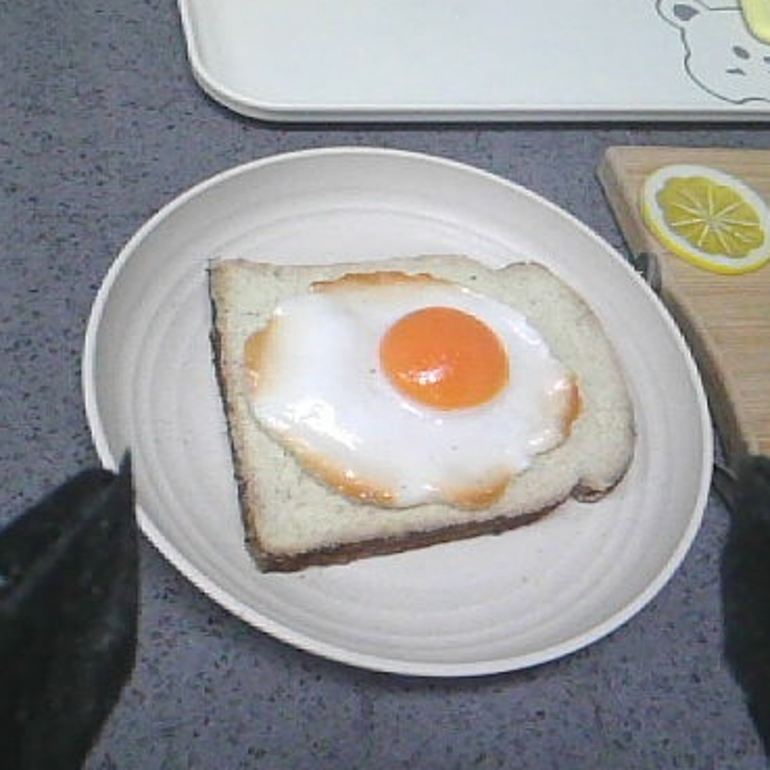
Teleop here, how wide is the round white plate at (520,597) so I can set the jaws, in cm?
19.5 centimeters, roughly.
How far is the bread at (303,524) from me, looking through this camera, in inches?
Roughly 11.4 inches.
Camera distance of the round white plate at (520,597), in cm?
It's 30.4 centimeters away.
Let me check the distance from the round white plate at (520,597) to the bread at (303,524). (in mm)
I get 69 millimeters.
